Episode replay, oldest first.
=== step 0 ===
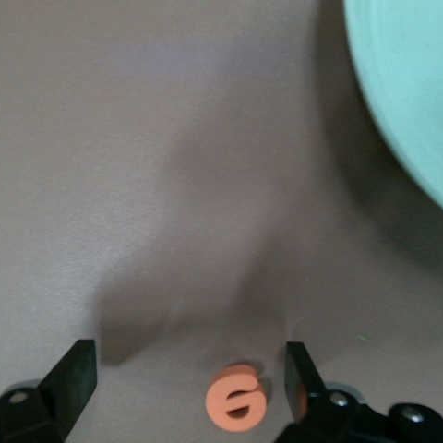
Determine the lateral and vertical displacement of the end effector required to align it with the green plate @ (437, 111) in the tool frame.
right by 9.4 cm; up by 10.5 cm
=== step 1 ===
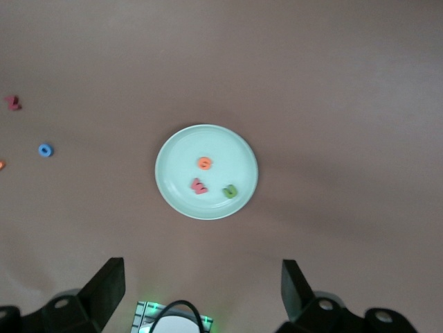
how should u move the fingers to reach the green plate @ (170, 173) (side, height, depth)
left by 9.3 cm; up by 0.3 cm; forward by 38.1 cm
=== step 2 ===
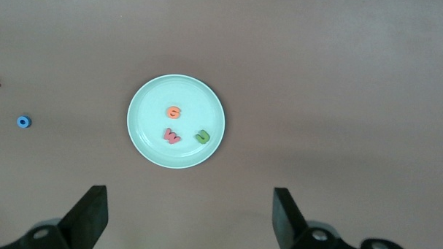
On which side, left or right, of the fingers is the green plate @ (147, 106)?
left
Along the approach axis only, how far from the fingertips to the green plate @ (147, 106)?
approx. 42.3 cm
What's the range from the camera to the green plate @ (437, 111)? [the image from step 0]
approx. 13.4 cm
